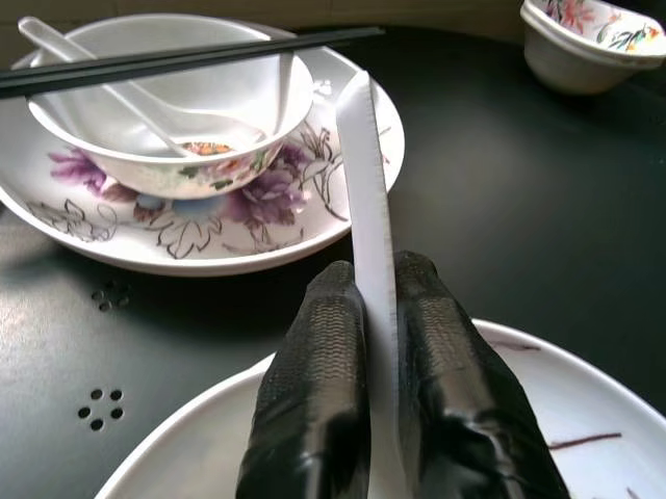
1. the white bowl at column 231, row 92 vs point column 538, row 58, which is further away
Of the two, the white bowl at column 231, row 92 and point column 538, row 58, the farther is point column 538, row 58.
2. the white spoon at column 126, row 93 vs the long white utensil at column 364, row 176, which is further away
Of the two, the white spoon at column 126, row 93 and the long white utensil at column 364, row 176, the farther is the white spoon.
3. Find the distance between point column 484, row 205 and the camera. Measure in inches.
The camera sees point column 484, row 205 at a depth of 10.5 inches.
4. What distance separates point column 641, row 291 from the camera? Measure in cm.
In camera coordinates, point column 641, row 291 has a depth of 24.1 centimeters.
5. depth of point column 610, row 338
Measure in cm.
From where the picture was taken, point column 610, row 338 is about 21.5 centimeters away.
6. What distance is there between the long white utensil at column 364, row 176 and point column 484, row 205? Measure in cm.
The actual distance between the long white utensil at column 364, row 176 and point column 484, row 205 is close to 20.6 centimeters.
